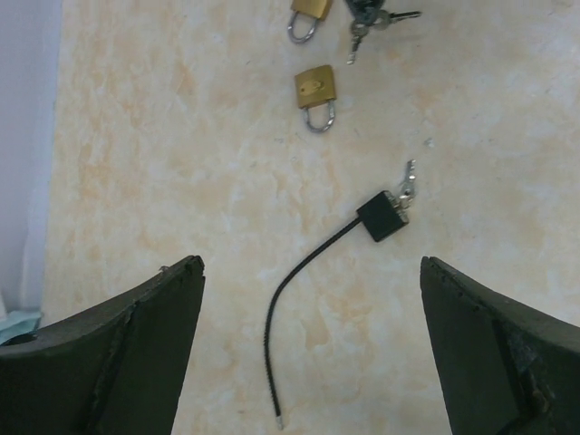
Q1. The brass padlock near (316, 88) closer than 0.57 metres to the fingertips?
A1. Yes

